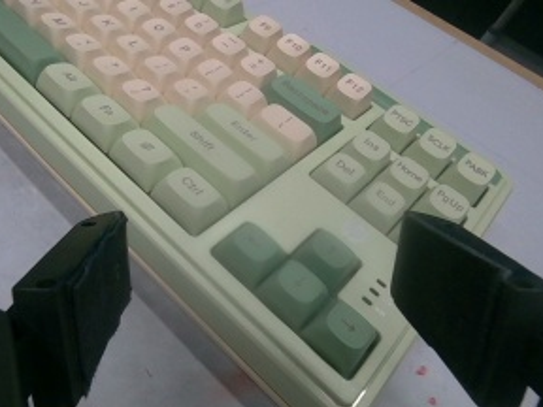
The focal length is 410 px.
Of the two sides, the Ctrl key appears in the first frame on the left.
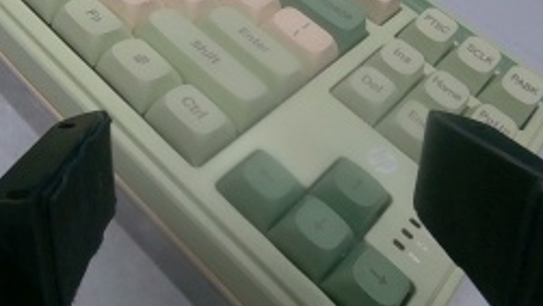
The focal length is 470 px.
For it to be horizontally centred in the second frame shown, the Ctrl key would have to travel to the right.
